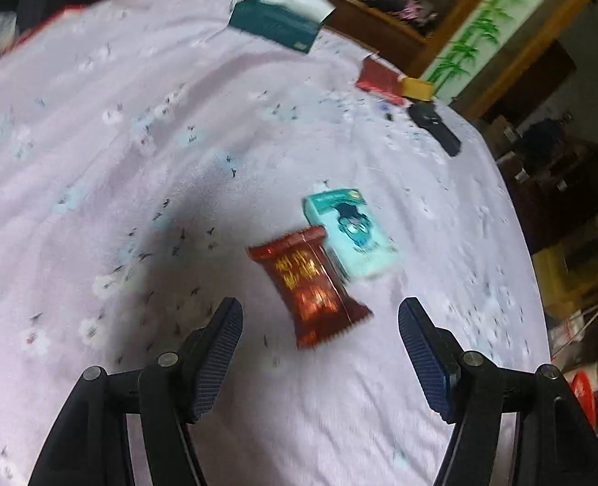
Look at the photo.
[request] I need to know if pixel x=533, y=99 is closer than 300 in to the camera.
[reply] Yep.
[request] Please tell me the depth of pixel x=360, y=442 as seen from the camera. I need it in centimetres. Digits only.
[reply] 15.2
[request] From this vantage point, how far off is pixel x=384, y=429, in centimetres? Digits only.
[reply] 16.1
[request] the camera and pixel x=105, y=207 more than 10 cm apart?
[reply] Yep.
